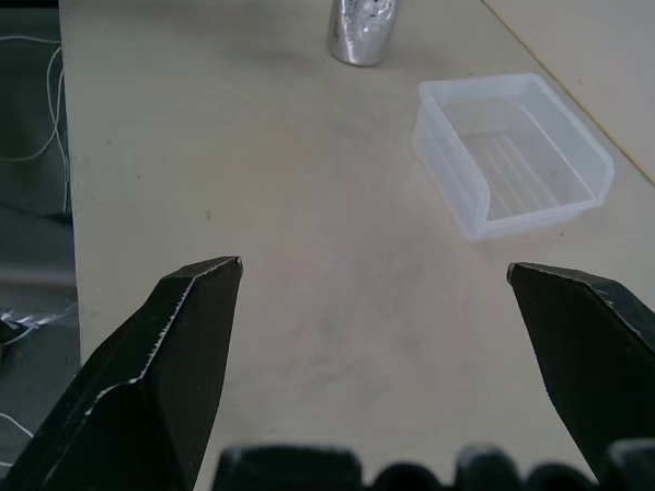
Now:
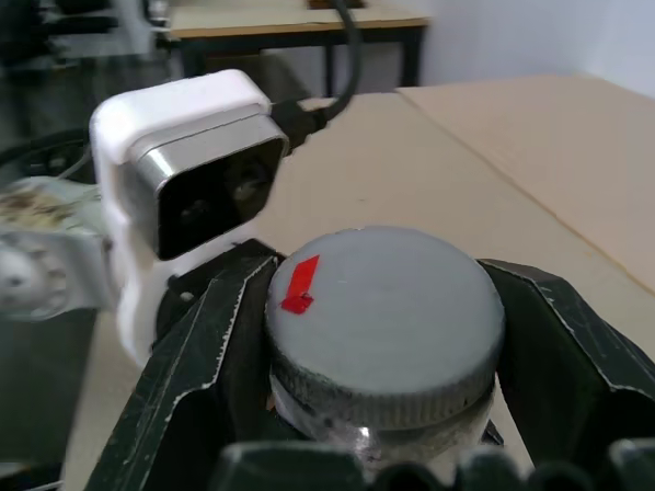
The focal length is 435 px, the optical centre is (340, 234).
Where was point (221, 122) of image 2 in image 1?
out of view
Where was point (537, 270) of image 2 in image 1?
on the gripper
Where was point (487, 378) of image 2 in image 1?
on the gripper
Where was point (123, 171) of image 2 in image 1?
out of view
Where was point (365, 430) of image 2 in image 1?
out of view
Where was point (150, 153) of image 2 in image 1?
out of view
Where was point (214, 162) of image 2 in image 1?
out of view
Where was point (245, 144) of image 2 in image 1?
out of view
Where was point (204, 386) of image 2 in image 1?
on the gripper
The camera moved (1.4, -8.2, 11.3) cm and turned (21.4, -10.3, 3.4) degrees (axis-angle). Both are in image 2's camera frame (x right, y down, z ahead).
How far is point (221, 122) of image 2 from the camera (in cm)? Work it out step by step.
Match in image 1: out of view, so can't triangulate
Depth ≈ 11.6 cm
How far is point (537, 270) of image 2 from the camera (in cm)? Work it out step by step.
Match in image 1: it moves with the camera, so can't triangulate
Depth ≈ 8.4 cm
